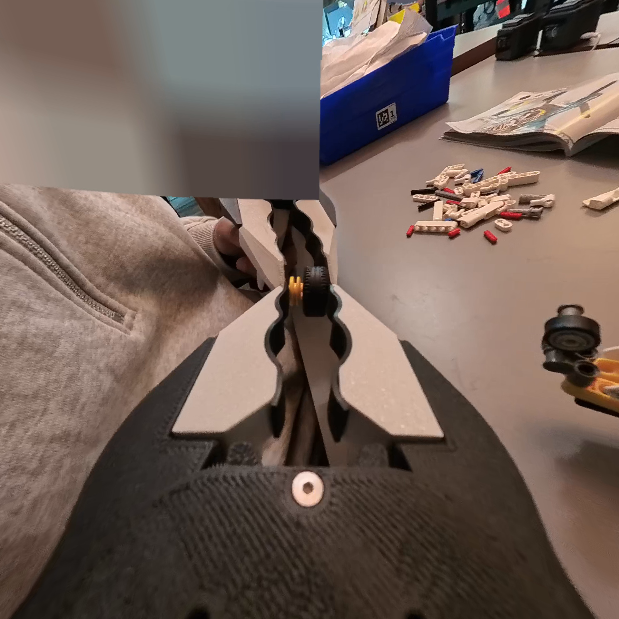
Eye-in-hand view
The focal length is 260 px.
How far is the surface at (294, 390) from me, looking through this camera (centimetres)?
19.4 centimetres.
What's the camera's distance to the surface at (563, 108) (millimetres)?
288 millimetres.
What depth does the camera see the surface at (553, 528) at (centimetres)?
10.4 centimetres.
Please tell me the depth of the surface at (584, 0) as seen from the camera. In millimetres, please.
422 millimetres.
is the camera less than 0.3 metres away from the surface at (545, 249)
Yes.
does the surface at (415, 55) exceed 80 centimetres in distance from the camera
No.
